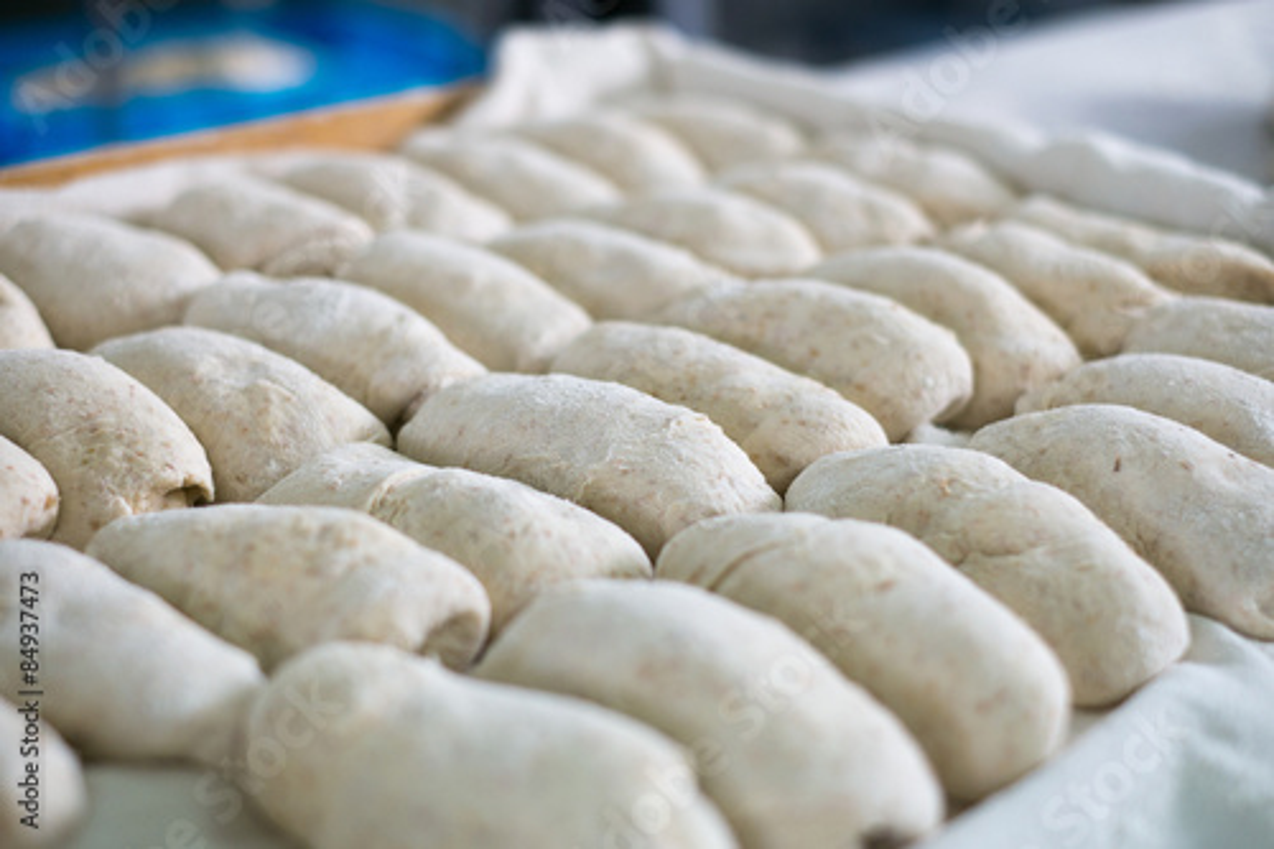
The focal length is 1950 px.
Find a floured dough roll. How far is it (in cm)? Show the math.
Location: (893, 636)
Edge pixels: (699, 523), (1061, 743)
Span in the image = √((1061 − 699)² + (743 − 523)²) = 424 px
Actual span ≈ 11.5 cm
Depth = focal length × actual span ÷ span in the image = 1950 × 11.5 ÷ 424 = 52.9 cm
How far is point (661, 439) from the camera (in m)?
0.630
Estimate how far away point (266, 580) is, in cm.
55.3
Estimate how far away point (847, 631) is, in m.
0.535
